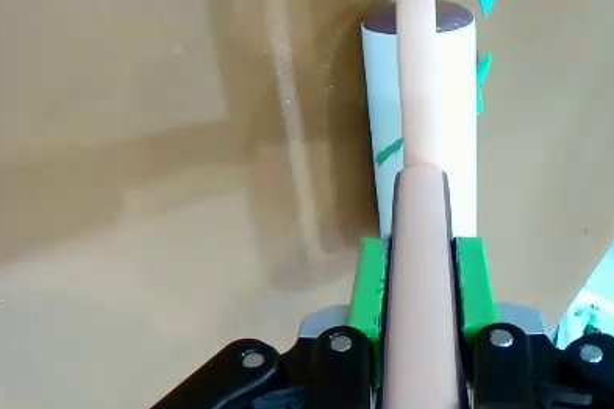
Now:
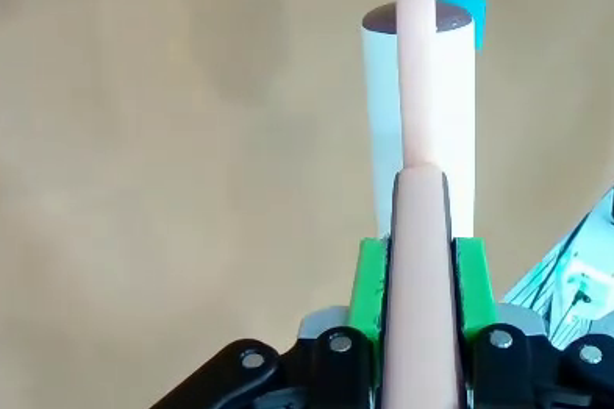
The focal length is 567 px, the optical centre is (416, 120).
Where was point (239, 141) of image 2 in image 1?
[75, 319]
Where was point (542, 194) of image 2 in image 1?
[560, 250]
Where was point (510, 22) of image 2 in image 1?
[526, 35]
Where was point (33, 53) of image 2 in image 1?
out of view
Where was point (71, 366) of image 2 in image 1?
out of view
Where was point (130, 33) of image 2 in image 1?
out of view
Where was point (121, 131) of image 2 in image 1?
out of view
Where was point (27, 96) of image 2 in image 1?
out of view
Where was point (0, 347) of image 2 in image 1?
out of view
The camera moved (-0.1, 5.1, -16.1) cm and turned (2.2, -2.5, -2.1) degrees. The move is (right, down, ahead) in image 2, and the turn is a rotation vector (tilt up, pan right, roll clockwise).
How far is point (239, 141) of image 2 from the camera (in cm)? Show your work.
Same point in image 1: (75, 319)
Lens distortion: too large to triangulate
Depth by eye: about 30.7 cm
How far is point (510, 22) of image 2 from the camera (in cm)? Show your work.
Same point in image 1: (526, 35)
Lens distortion: small
With the camera's turn undone = (526, 35) rotated by (-2.2, 2.5, 2.1) degrees = (554, 61)
Parallax in x = 554 - 510 = 44 px
Pixels from centre = 554 - 416 = 138 px
Depth = (focal length * move right - pixels from centre * move ahead) / parallax = (567 * (-0.1) - 138 * (-16.1)) / 44 = (-56.7 - (-2221.8)) / 44 = 2165.1 / 44 = 49.2 cm
